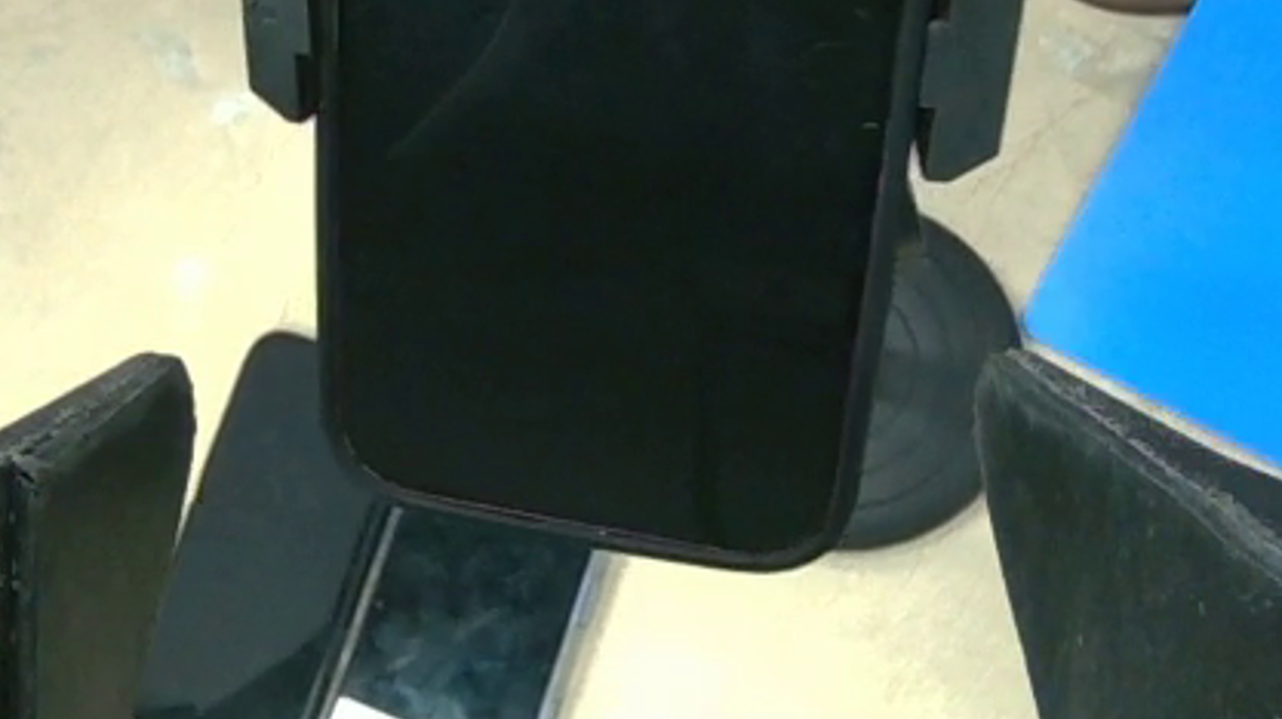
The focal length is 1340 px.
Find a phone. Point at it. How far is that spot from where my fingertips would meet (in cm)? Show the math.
Where the fingertips would meet: at (582, 380), depth ≈ 15.0 cm
Phone: at (478, 597), depth ≈ 44.0 cm
Ahead = object depth - fingertip depth = 44.0 - 15.0 = 29.0 cm
Right of the fingertips ≈ -3.8 cm
Down from the fingertips ≈ 10.1 cm
Straight-line distance = √(ahead² + right² + down²) = √(29.0² + (-3.8)² + 10.1²) = 30.9 cm
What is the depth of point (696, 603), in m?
0.427
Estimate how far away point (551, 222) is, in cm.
16.8
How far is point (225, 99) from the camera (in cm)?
53.1
